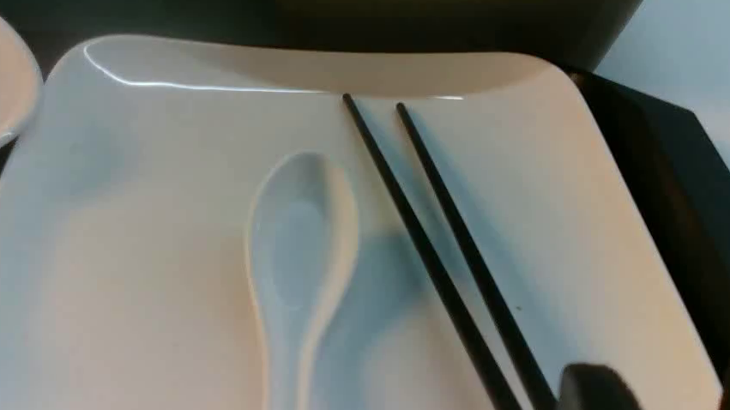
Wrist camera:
### Range to the spoon, in mm? A rough figure will do. Reply in plain English.
The spoon lies at roughly 287 mm from the camera.

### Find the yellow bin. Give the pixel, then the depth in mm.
There isn't a yellow bin in this view.

### Camera distance of the chopsticks, in mm? A rough figure will do. Reply in plain English.
Measured from the camera, the chopsticks are 287 mm away.

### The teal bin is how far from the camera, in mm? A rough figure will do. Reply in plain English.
I don't see the teal bin anywhere in the frame.

### Please tell me the depth of the plate at (123,280) as seen from the camera. [mm] A rough figure will do. Reply in plain English.
The plate at (123,280) appears at a camera distance of 275 mm.

